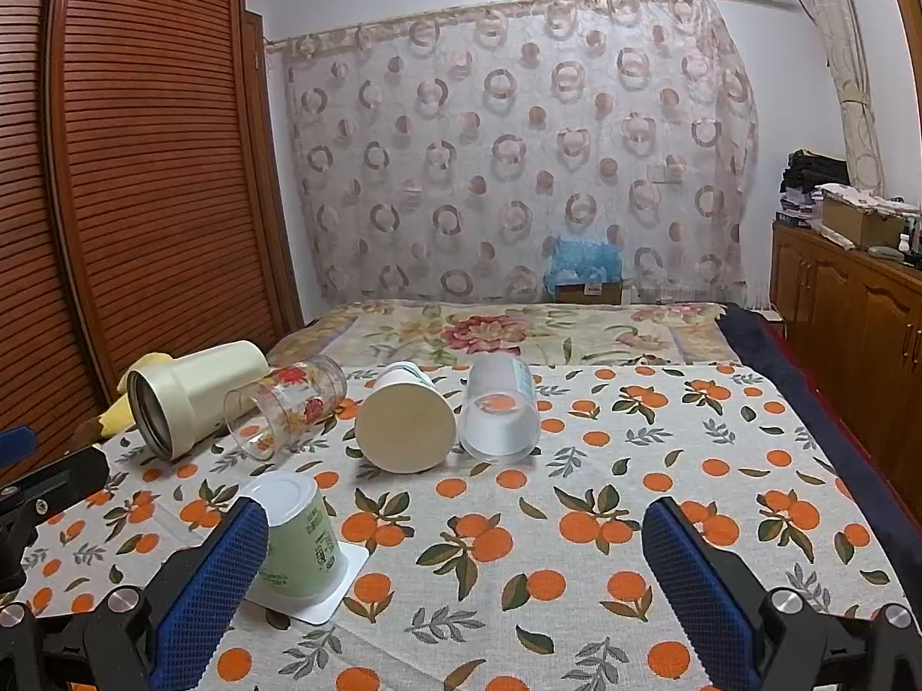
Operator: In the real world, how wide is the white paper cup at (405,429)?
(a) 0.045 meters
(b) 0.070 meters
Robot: b
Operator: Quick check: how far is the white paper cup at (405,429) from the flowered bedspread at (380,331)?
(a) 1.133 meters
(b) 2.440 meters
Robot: a
